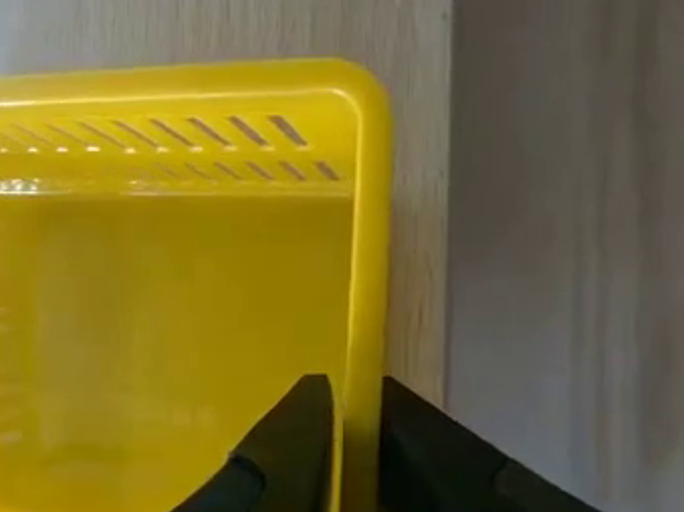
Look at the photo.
Q1. Determine how far the end effector tips are from the yellow basket at (9, 279). Measure in cm.
A1. 11.7 cm

